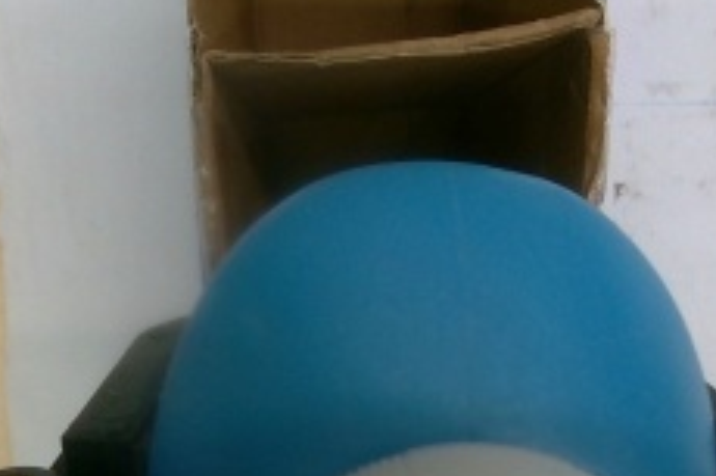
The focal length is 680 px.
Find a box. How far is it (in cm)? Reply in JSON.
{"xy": [381, 54], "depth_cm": 16.5}
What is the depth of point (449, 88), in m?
0.243
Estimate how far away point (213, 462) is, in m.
0.073
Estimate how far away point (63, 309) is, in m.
0.355
